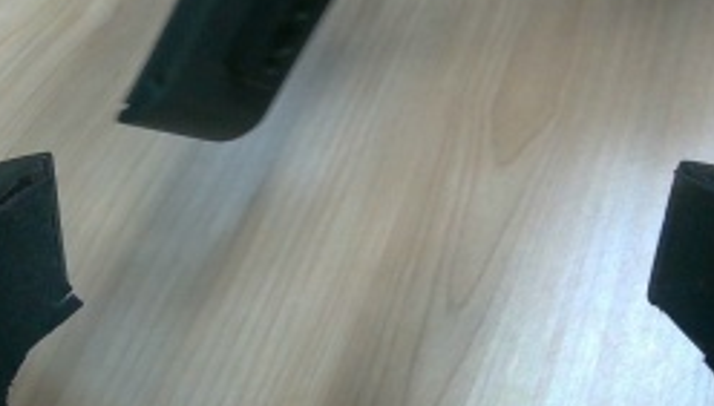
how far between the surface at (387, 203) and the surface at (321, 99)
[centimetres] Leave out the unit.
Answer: 5
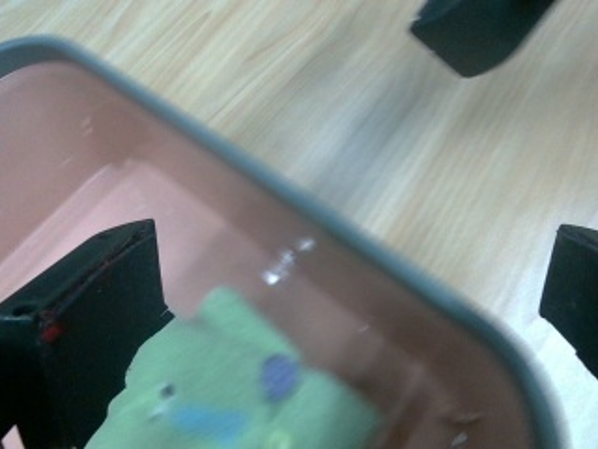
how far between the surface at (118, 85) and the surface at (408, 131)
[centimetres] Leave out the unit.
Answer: 16
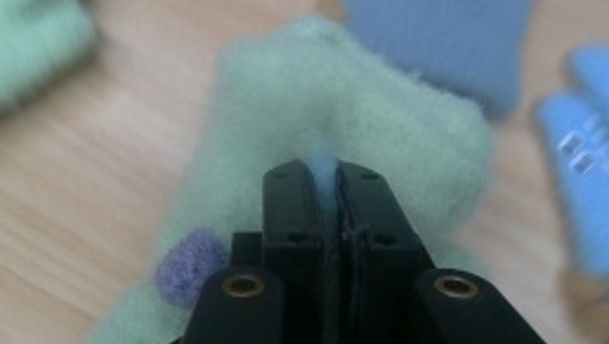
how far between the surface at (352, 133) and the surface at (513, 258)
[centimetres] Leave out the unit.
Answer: 8
